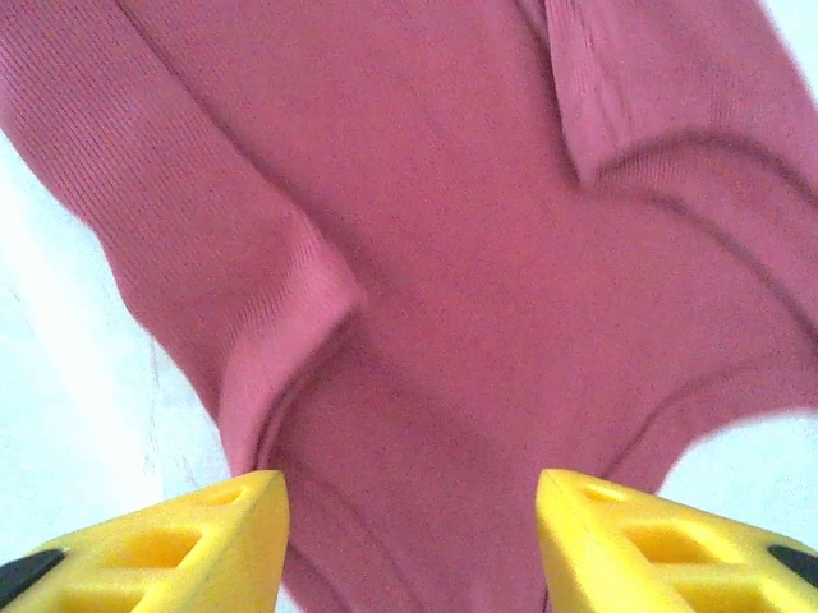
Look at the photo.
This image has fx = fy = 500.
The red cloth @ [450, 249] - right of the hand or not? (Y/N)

Y

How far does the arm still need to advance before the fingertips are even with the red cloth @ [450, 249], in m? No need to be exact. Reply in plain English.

The red cloth @ [450, 249] lies ahead of the gripper tips, along the gripper axis, by 0.09 m.

